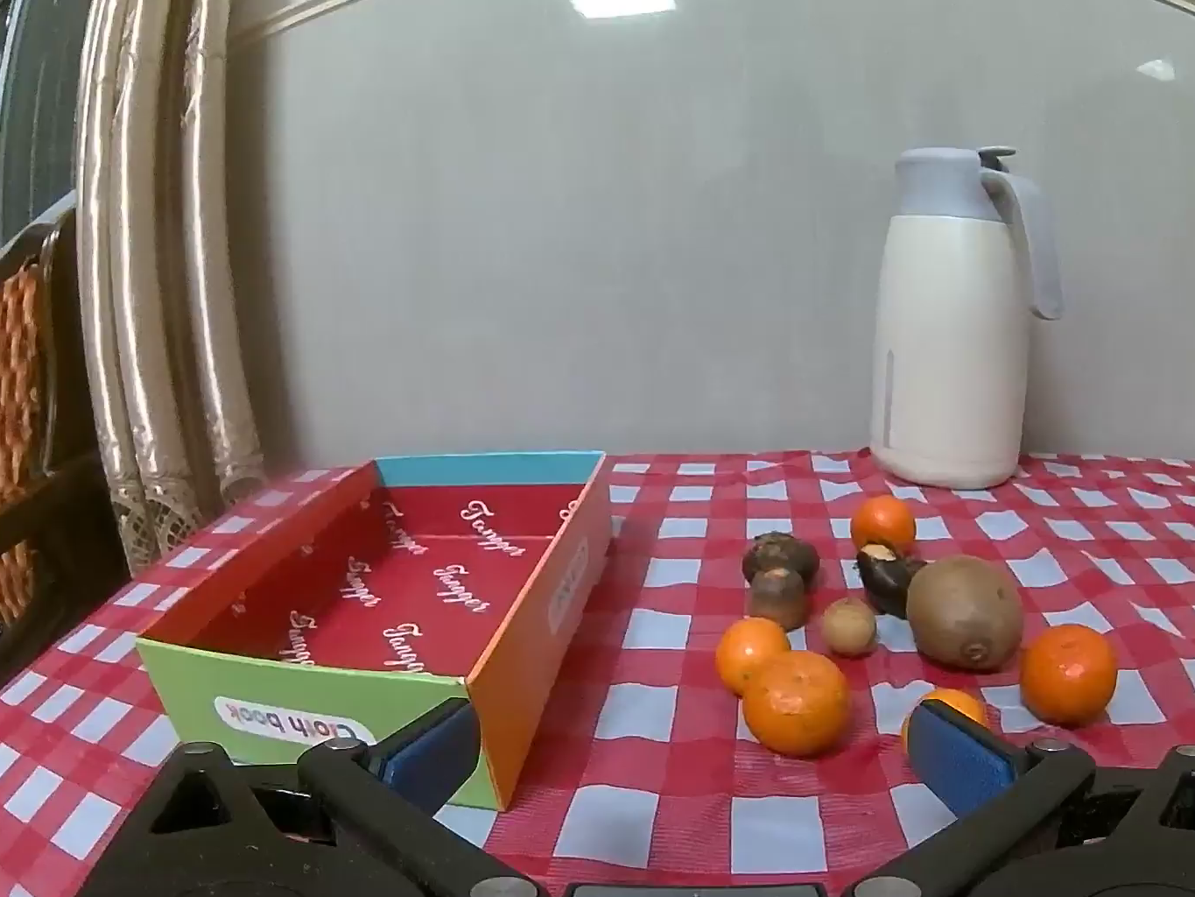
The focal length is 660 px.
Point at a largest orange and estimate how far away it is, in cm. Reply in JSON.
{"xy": [795, 702], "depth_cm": 22.2}
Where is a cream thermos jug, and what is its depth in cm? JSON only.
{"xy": [960, 287], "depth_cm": 42.2}
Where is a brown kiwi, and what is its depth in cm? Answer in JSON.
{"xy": [960, 600], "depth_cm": 26.4}
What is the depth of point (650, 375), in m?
0.604
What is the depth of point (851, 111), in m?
0.487
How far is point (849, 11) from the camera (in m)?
0.442
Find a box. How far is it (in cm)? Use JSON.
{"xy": [425, 580], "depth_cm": 36.8}
